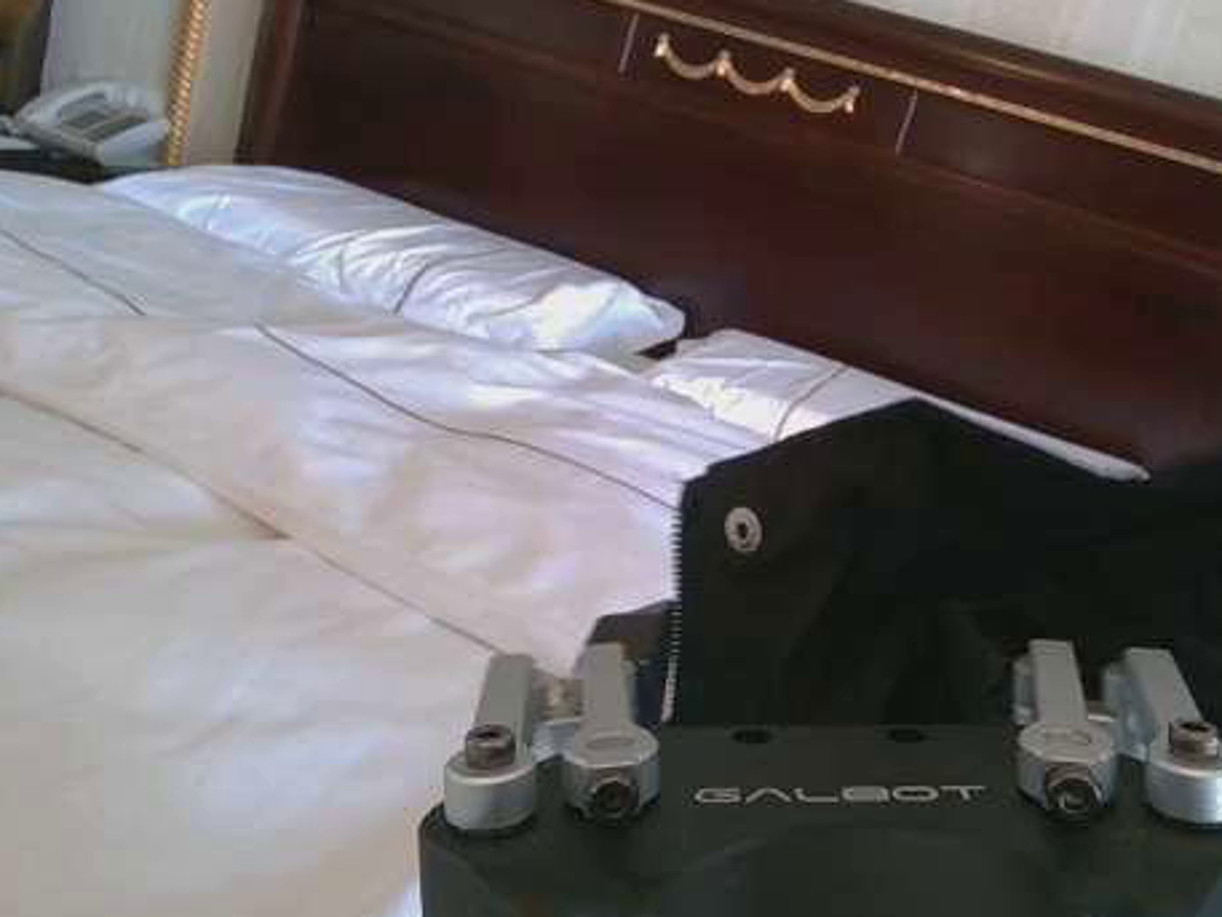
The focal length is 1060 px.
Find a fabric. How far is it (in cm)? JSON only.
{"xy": [421, 266], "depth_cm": 149.7}
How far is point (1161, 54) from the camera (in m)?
1.530
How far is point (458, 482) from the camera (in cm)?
78.0
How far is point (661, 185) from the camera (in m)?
1.759
